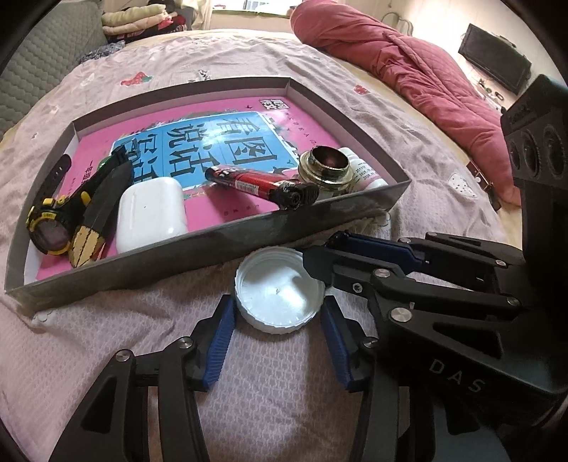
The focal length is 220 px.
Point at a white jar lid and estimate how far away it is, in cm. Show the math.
Location: (279, 289)
Edges: (250, 254), (301, 327)
Size in the image = sqrt((301 - 250)^2 + (327 - 254)^2) = 89 px
Actual size ≈ 4.9 cm
Depth = focal length * actual size / size in the image = 220 * 4.9 / 89 = 12.1 cm
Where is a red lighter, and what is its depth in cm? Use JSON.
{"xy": [255, 185], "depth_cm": 10.6}
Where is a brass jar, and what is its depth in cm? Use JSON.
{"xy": [325, 171], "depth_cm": 12.5}
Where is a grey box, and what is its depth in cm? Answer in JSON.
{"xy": [198, 251], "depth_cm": 10.3}
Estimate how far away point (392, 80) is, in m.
0.54
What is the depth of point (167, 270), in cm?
10.4
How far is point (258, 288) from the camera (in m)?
0.12
